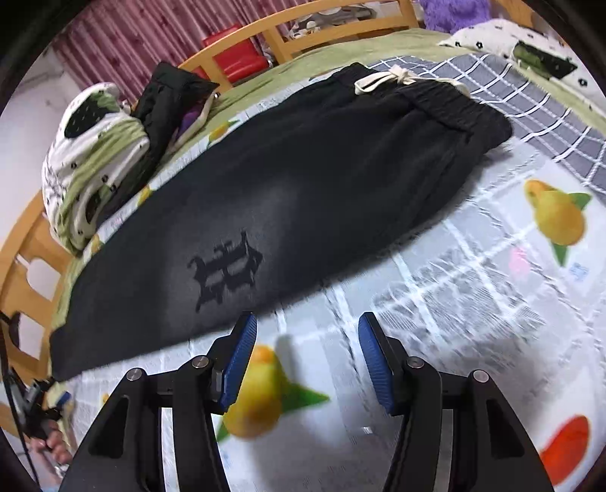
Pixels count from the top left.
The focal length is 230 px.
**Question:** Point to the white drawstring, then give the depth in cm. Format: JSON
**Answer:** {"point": [386, 79], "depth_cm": 20.3}

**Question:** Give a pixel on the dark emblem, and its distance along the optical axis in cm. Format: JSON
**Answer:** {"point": [227, 270], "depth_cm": 16.8}

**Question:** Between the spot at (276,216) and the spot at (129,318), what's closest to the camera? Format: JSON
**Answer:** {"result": "spot at (276,216)"}

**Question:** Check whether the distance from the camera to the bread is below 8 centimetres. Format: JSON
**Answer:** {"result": null}

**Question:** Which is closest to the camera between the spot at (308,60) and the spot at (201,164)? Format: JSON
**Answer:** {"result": "spot at (201,164)"}

